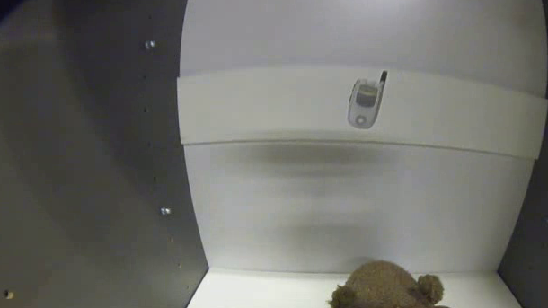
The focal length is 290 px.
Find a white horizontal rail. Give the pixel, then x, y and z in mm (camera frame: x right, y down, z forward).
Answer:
(268, 108), at (-7, -48, 267)

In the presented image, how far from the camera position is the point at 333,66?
24.8 cm

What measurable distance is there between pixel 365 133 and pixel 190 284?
0.791 feet

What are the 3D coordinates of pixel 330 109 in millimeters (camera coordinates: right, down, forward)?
(47, -47, 256)

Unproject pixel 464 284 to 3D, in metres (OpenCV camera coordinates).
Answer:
(0.194, 0.146, 0.226)

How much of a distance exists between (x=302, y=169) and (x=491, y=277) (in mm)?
247

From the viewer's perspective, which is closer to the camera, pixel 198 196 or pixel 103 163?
pixel 103 163

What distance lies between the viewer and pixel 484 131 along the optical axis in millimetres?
225

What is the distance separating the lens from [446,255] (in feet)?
0.84

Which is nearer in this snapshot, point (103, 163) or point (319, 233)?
point (103, 163)

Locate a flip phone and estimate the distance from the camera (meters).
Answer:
(365,101), 0.248 meters

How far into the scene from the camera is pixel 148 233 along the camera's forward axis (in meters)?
0.23

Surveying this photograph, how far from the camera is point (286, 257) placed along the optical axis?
0.29 m

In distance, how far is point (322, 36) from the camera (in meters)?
0.24

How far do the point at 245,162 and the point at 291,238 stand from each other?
0.10 meters

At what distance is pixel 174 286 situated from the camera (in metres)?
0.24

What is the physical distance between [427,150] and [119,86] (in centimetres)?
26.5

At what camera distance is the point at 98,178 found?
17.8 cm

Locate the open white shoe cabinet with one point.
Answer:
[60,193]
